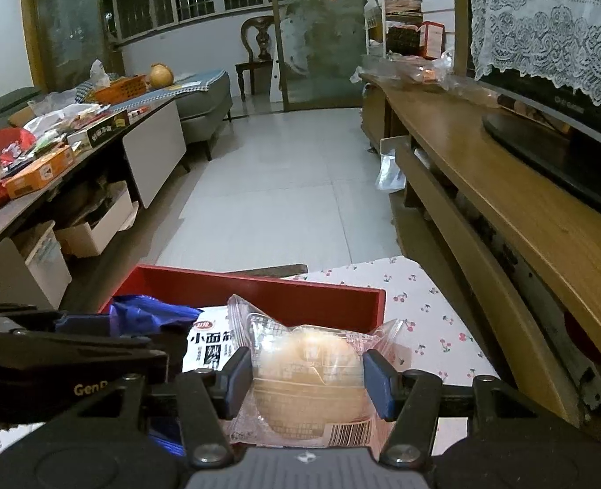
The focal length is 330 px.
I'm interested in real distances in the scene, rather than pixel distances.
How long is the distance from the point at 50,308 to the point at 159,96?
1191 millimetres

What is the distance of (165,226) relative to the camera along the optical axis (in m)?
1.140

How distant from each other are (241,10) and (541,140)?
3.506m

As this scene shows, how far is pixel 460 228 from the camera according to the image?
431mm

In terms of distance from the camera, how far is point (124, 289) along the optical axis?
33.4 centimetres

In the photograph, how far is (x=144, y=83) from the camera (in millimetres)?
1501

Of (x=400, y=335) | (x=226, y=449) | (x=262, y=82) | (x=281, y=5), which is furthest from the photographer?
(x=262, y=82)

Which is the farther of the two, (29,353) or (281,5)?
(281,5)

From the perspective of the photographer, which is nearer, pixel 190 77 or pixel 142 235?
pixel 142 235

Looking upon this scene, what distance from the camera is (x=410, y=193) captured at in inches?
31.79

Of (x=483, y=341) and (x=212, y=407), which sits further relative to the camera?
(x=483, y=341)

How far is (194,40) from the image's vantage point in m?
2.951

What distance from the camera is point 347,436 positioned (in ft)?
0.393

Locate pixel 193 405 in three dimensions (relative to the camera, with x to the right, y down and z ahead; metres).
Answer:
(-0.026, 0.039, 0.070)

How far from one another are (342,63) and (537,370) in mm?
2578

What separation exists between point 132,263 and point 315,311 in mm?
852

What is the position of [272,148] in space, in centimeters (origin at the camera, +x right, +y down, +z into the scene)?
(-15.2, -51.4, 170.7)

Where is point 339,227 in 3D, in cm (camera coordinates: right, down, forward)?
(12.2, -5.3, 102.6)

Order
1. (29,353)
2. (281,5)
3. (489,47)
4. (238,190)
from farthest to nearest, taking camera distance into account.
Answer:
(281,5), (238,190), (489,47), (29,353)

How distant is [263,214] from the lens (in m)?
1.137

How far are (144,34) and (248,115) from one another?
6.387ft

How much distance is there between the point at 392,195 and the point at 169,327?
809mm

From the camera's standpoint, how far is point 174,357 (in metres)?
0.162
